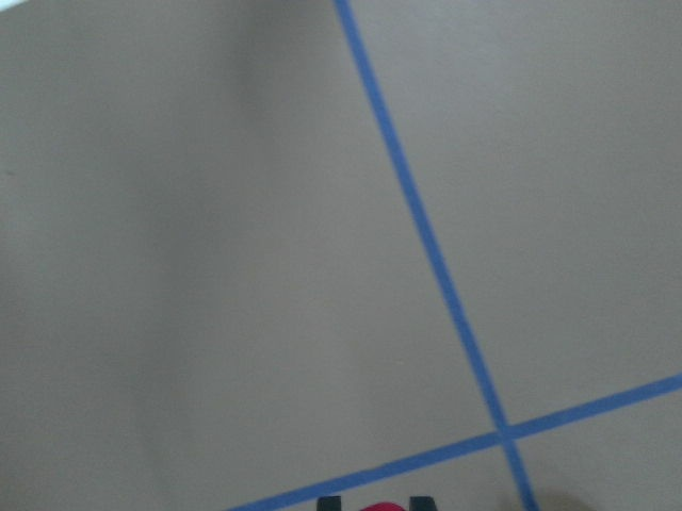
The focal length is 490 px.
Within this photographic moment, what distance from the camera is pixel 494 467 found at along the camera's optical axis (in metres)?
0.337

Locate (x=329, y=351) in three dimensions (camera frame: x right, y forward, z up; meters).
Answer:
(-0.008, 0.345, -0.066)

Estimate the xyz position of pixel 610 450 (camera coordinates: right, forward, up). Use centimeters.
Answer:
(18.1, 33.2, -13.0)

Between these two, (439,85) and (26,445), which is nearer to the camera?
(439,85)

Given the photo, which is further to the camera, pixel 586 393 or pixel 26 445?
pixel 26 445

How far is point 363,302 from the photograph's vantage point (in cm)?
34.4

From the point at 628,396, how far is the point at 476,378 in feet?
0.331

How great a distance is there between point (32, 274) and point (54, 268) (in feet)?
0.059

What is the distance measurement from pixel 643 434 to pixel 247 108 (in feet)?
1.151

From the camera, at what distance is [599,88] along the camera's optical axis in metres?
0.332

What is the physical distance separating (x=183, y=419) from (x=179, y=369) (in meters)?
0.036

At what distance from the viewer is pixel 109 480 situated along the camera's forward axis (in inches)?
14.09

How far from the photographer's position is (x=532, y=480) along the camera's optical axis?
0.336 metres

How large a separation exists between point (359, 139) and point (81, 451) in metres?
0.302

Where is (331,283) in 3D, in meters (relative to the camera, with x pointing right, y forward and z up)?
(-0.006, 0.345, -0.018)

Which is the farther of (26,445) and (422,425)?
(26,445)

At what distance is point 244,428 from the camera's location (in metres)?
0.350

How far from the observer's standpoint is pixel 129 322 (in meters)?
0.356

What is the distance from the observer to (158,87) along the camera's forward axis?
1.162 ft

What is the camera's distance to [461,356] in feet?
1.112

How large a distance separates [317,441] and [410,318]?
0.355 ft
